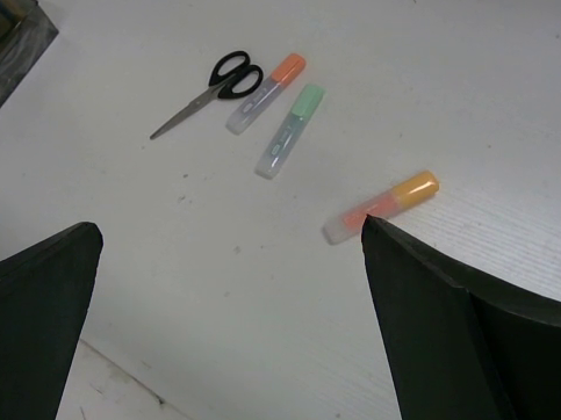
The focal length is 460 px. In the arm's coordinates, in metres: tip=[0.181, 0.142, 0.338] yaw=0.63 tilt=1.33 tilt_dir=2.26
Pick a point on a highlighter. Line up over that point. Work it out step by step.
Highlighter: pixel (423, 185)
Spot straight below the gripper: (316, 334)
Offset right in the picture ≈ 0.114 m
Offset up in the picture ≈ 0.133 m
Picture right, in the arm's axes = (cos(yaw), sin(yaw)) = (cos(0.63), sin(0.63)) = (0.808, 0.589)
Picture up, in the arm's axes = (-sin(yaw), cos(yaw)) = (-0.589, 0.808)
Move = offset right × picture right + offset up × picture up = 0.114 × (0.808, 0.589) + 0.133 × (-0.589, 0.808) = (0.014, 0.175) m
Goal = tip + move = (0.181, 0.142) + (0.014, 0.175) = (0.195, 0.317) m
Distance to move = √(0.014² + 0.175²) = 0.176 m
Lined up before moving (within 0.02 m)? 0.176 ≥ 0.02, so no
